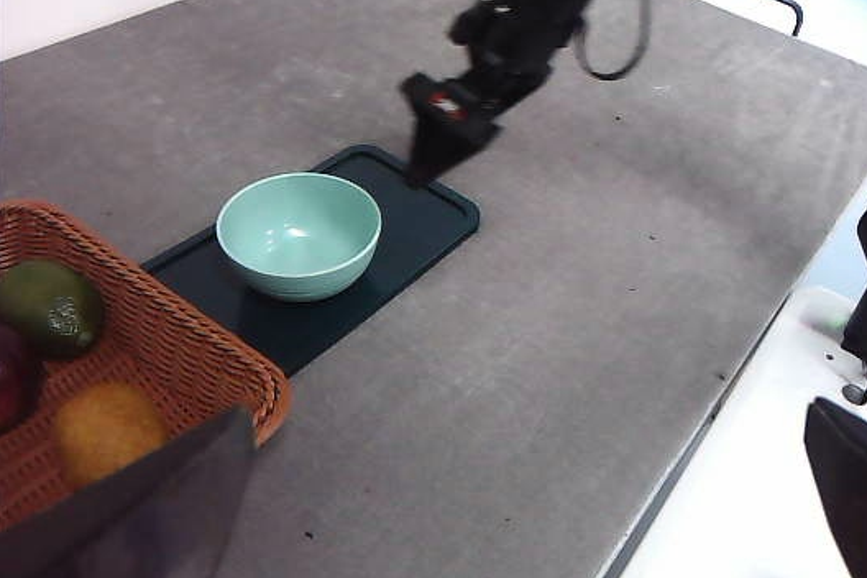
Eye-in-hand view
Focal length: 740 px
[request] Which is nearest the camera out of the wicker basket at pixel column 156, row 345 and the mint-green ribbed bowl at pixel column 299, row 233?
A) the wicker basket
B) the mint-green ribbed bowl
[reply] A)
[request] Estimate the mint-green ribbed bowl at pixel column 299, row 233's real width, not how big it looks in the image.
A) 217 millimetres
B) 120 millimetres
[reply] B)
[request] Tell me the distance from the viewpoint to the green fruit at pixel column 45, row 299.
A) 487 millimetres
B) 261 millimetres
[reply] A)
